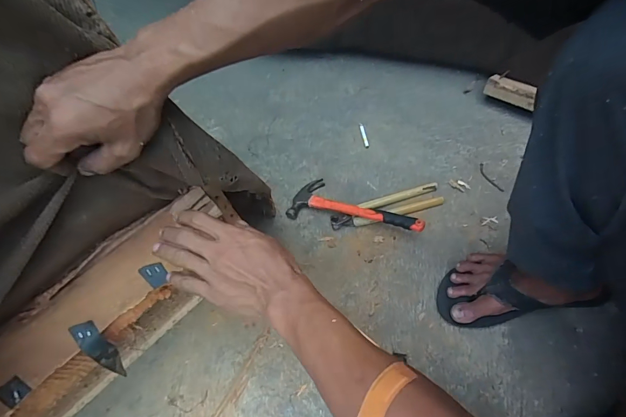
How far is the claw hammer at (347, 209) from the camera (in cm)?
70.4
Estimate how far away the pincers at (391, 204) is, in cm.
71.5
